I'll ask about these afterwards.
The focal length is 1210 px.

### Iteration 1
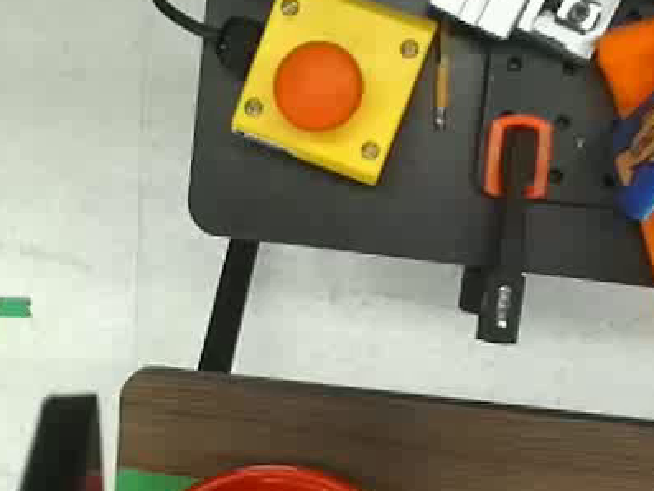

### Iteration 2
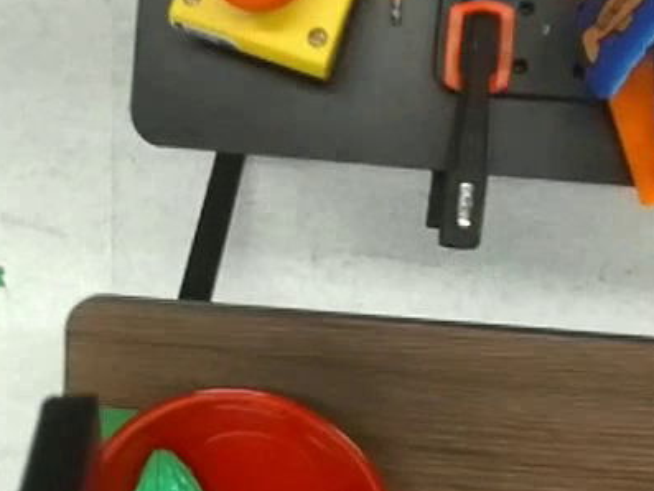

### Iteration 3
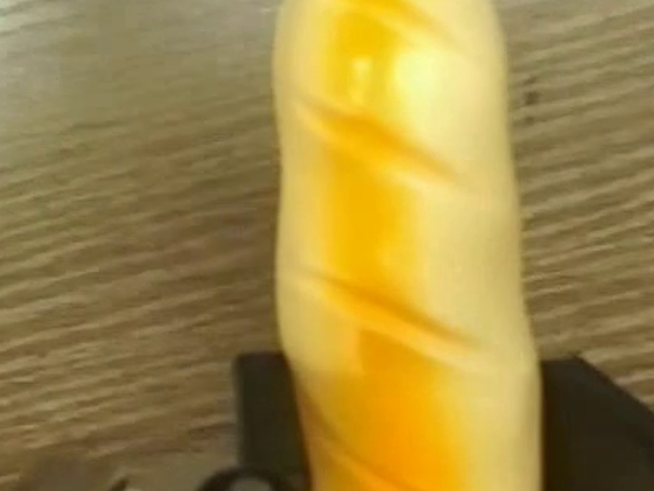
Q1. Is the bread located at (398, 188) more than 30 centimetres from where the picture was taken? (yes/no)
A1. No.

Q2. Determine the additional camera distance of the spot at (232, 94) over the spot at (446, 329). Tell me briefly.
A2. Roughly 8.2 centimetres.

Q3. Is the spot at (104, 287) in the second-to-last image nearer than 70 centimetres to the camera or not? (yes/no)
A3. No.

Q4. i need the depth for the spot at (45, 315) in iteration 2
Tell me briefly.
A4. Approximately 143.3 centimetres.

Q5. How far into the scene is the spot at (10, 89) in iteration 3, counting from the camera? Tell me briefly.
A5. The camera is 23.9 centimetres from the spot at (10, 89) in iteration 3.

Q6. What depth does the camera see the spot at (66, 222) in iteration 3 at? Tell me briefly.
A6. It's about 24.0 centimetres away.

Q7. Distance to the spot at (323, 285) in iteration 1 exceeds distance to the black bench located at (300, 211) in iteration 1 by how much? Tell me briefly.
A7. By about 79.0 centimetres.

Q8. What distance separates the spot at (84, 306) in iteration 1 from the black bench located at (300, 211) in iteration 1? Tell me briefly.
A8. Approximately 88.0 centimetres.

